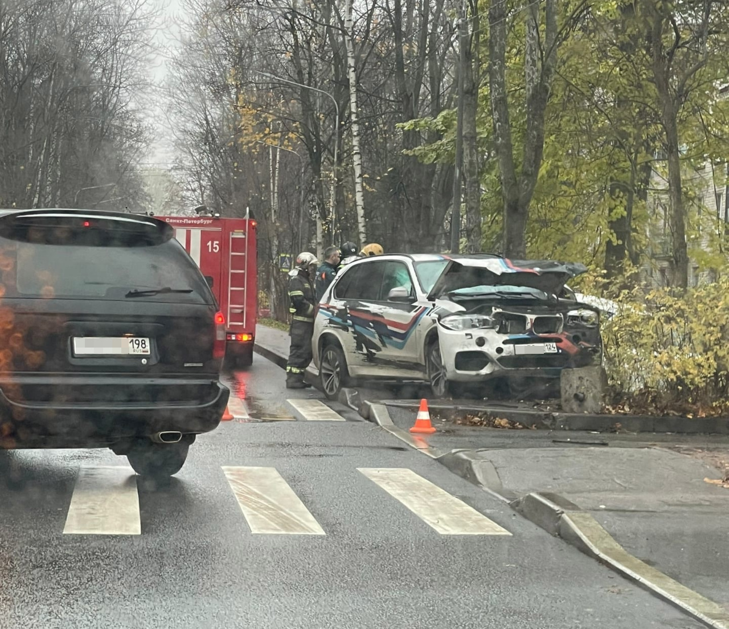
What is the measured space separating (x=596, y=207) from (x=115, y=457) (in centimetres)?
1993

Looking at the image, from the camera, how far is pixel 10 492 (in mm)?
7523

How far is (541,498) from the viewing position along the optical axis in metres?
7.65

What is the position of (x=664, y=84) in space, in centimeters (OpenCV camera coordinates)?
(415, -318, 1593)

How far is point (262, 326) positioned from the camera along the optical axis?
124 ft

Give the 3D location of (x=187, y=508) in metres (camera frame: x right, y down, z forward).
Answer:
(-1.13, 1.23, 7.32)

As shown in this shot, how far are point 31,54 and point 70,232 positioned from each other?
3763 cm

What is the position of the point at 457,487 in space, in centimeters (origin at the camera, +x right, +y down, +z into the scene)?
(70, 131, 866)

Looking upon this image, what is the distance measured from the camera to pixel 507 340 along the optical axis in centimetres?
1244

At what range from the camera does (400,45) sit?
2950 cm

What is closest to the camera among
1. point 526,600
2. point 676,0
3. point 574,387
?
point 526,600

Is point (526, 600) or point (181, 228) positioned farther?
point (181, 228)

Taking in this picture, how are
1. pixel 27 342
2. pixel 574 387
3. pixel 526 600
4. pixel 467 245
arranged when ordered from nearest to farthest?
pixel 526 600 → pixel 27 342 → pixel 574 387 → pixel 467 245

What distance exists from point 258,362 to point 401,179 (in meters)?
11.4

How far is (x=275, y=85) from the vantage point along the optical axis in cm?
3341

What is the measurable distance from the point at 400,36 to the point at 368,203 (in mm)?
9792

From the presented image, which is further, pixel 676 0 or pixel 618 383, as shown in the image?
pixel 676 0

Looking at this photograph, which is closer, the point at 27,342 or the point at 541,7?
the point at 27,342

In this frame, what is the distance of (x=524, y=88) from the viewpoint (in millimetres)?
25250

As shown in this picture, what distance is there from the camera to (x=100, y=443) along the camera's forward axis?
290 inches

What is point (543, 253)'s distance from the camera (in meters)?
28.0

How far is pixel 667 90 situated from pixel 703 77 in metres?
7.15

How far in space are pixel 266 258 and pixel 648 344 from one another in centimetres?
3604
